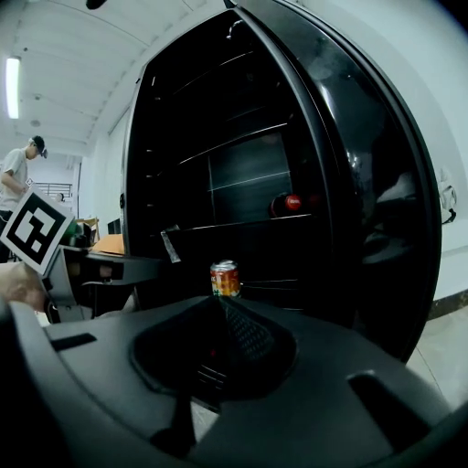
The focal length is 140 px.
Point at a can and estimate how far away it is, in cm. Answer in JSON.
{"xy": [225, 279], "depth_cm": 27.7}
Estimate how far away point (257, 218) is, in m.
0.428
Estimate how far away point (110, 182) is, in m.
1.762
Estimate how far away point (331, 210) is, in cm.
9.5
